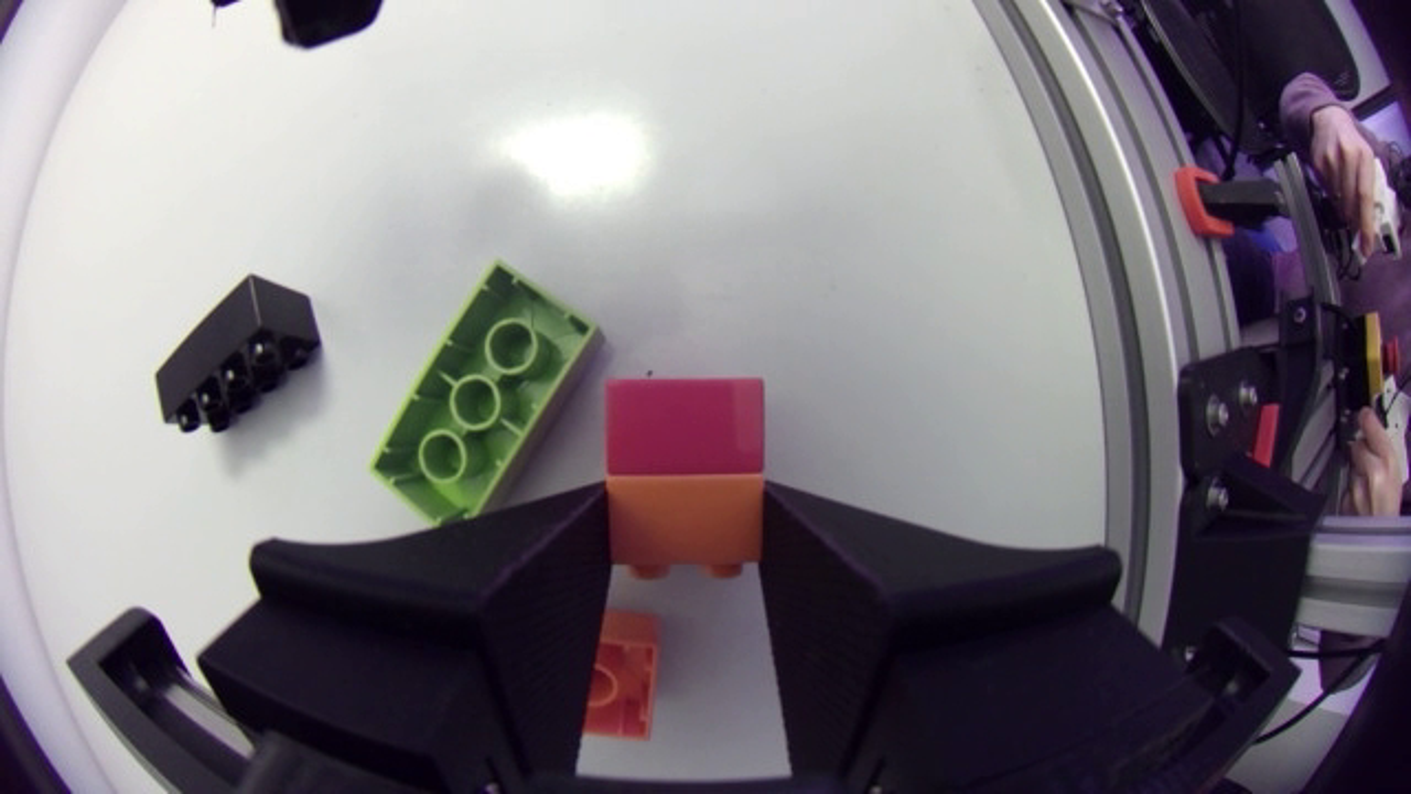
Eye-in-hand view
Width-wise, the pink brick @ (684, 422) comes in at 0.8 in.
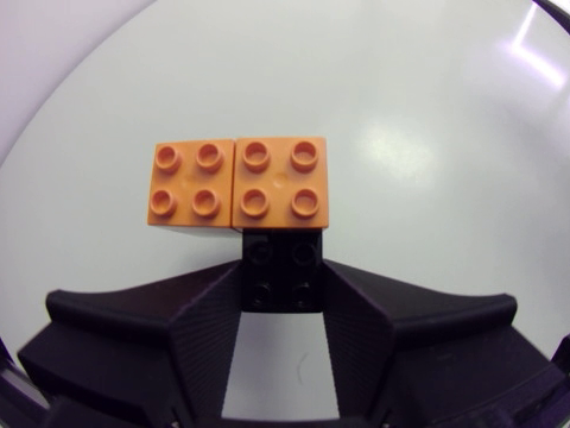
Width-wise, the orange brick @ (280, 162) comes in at 1.2 in.
